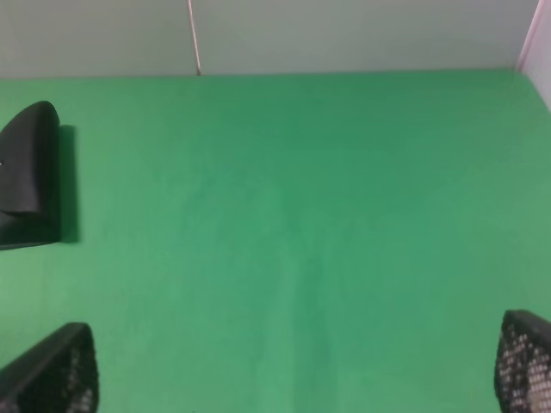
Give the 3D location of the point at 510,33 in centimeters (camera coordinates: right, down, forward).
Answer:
(28.1, -21.0, 63.7)

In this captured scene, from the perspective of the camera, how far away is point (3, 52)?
623mm

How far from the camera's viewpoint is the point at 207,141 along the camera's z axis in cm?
56.8

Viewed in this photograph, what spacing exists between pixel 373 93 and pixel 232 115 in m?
0.172

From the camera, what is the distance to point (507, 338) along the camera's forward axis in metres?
0.109

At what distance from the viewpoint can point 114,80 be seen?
644mm

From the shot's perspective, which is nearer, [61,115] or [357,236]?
[357,236]

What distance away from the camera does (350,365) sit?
1.275ft

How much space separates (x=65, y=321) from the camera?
41.5 centimetres

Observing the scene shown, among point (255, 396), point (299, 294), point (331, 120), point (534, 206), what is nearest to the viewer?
point (255, 396)

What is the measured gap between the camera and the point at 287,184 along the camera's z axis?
20.55 inches

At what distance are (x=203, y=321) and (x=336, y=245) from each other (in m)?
0.135

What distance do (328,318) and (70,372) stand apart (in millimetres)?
332

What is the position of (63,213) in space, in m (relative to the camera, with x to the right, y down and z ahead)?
(-0.200, 0.006, 0.494)

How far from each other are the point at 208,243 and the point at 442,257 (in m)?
0.205

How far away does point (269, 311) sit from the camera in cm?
42.0

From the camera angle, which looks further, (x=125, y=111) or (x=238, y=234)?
(x=125, y=111)

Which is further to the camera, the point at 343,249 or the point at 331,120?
the point at 331,120

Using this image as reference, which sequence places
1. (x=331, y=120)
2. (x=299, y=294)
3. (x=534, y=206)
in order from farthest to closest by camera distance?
(x=331, y=120)
(x=534, y=206)
(x=299, y=294)

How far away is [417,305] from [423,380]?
0.211 feet

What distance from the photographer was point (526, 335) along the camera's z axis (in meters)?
0.100

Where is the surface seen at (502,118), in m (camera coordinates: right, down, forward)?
(0.255, -0.101, 0.599)

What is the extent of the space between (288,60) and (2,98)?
0.341 m
